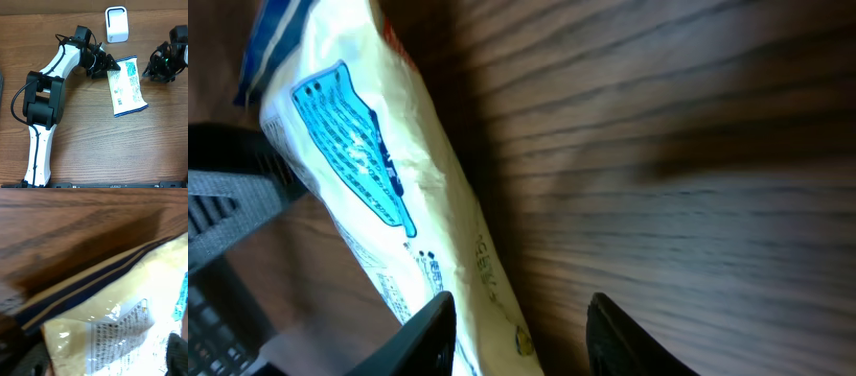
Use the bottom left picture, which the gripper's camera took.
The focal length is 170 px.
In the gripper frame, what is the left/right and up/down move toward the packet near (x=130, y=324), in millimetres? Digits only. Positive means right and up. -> [17, 6]
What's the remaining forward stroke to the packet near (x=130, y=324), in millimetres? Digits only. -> 8
